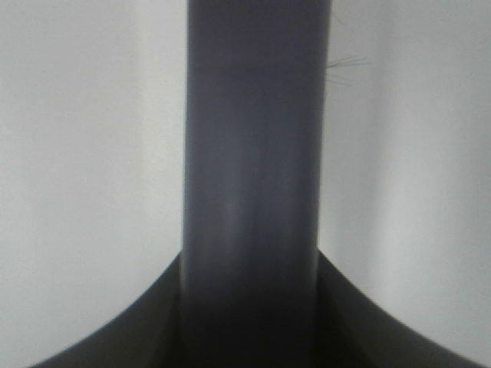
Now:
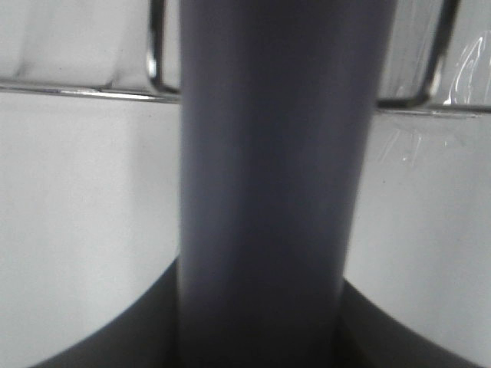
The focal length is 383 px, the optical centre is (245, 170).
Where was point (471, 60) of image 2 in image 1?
out of view
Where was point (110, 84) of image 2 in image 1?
out of view
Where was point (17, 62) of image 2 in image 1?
out of view
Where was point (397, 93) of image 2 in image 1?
out of view
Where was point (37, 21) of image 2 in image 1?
out of view
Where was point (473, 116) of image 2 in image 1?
out of view
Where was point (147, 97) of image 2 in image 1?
out of view
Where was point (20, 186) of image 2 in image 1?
out of view
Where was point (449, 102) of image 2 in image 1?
out of view
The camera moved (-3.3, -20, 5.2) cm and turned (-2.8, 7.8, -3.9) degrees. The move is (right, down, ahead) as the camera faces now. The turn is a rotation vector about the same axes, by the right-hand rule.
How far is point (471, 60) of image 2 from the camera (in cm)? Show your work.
In image 1: out of view, so can't triangulate
Estimated depth ~ 15.8 cm
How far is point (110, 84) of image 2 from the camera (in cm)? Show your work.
In image 1: out of view, so can't triangulate
Estimated depth ~ 15.6 cm
